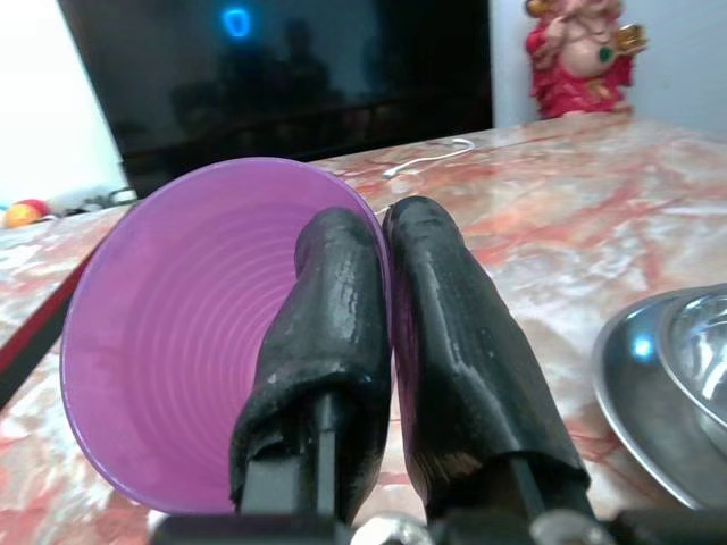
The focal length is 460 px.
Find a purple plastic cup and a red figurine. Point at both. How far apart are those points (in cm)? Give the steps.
Purple plastic cup: at (183, 290), depth: about 12.0 cm
Red figurine: at (582, 56), depth: about 123.8 cm
Difference across the image: about 86.9 cm
Depth difference = 123.8 - 12.0 = 111.8 cm
Distance = sqrt(difference across the image^2 + depth difference^2) = sqrt(86.9^2 + 111.8^2) = 141.6 cm
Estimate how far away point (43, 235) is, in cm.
82.3
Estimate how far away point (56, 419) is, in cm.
33.0
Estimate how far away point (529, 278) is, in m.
0.405
